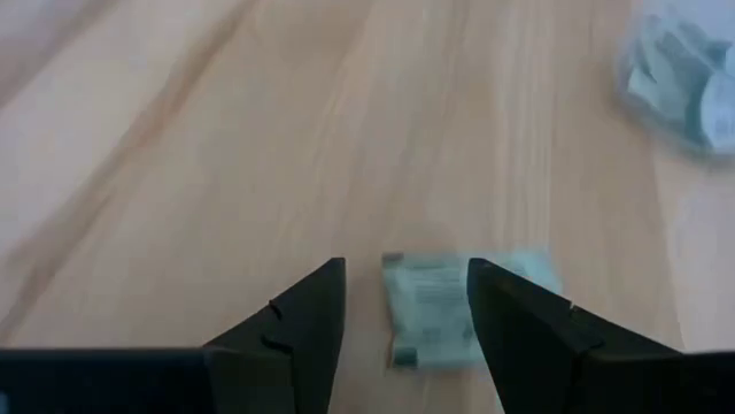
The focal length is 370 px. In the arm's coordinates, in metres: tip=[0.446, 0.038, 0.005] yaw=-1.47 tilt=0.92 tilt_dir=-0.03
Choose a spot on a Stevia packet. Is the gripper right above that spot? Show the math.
Stevia packet: at (442, 309)
Where the gripper would land: (398, 285)
Error right in the picture ≈ 0.014 m
Error up in the picture ≈ -0.007 m
Picture right, in the arm's axes = (cos(yaw), sin(yaw)) = (cos(-1.47), sin(-1.47)) = (0.101, -0.995)
Picture up, in the arm's axes = (-sin(yaw), cos(yaw)) = (0.995, 0.101)
Move = error right × picture right + error up × picture up = 0.014 × (0.101, -0.995) + (-0.007) × (0.995, 0.101) = (-0.006, -0.015) m
New position = tip + move = (0.446, 0.038) + (-0.006, -0.015) = (0.440, 0.023) m
Distance to move = √((-0.006)² + (-0.015)²) = 0.016 m
Lined up (within 0.02 m)? 0.016 < 0.02, so yes
